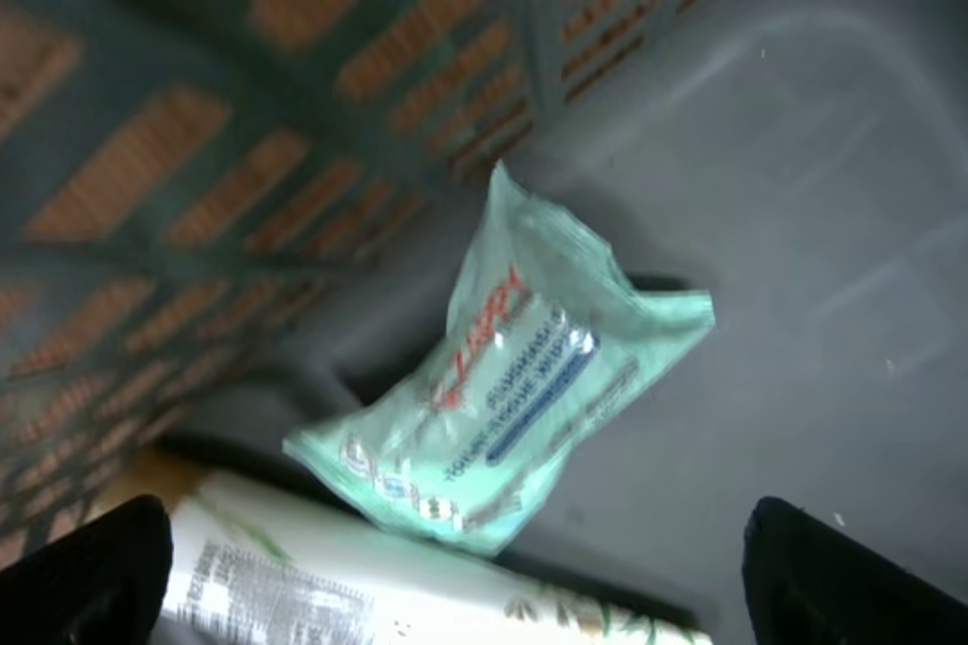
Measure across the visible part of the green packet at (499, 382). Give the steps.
Actual size: about 12.0 cm
Endpoints: (388, 527), (605, 245)
Apparent size = sqrt((605 - 388)^2 + (527 - 245)^2) = 356 px
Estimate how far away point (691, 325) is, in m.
0.18
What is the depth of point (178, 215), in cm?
9.3
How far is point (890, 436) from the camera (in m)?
0.19
